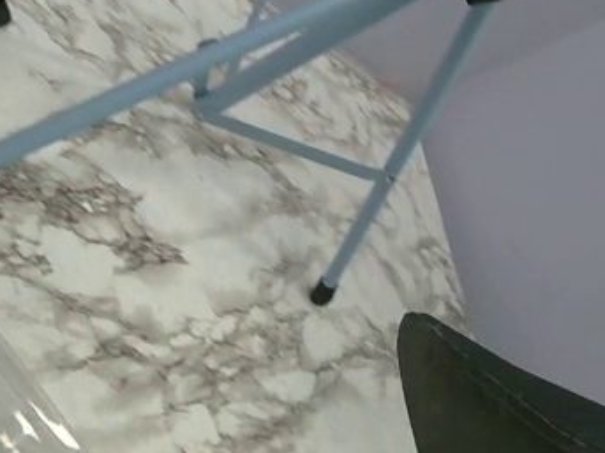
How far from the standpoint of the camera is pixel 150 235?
1.545 ft

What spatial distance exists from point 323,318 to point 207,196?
6.47 inches

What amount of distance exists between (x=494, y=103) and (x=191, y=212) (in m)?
0.645

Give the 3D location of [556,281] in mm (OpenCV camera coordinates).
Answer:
(328, 72, 941)

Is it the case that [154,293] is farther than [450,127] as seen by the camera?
No

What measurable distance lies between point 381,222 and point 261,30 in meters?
0.476

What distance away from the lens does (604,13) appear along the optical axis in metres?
0.943

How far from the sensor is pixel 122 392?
0.400 m

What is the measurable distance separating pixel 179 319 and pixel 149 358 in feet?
0.141

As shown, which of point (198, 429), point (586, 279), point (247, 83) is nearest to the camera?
point (198, 429)

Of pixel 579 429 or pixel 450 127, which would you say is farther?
pixel 450 127

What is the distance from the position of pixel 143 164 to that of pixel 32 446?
0.221m

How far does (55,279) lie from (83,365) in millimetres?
52

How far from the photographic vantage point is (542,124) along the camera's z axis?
988 millimetres

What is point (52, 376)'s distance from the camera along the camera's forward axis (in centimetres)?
36.1

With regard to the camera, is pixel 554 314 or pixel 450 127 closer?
pixel 554 314

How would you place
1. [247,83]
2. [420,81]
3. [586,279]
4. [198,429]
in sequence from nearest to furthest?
[198,429]
[247,83]
[586,279]
[420,81]

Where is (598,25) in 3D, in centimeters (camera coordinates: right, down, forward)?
(39.0, -26.7, 96.8)

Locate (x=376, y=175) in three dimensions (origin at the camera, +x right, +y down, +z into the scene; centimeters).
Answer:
(5.3, -3.7, 51.4)

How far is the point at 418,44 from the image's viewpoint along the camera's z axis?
932 millimetres

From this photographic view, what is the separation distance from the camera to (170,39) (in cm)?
57.7

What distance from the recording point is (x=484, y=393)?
104 millimetres

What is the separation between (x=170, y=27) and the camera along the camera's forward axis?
58.4 centimetres
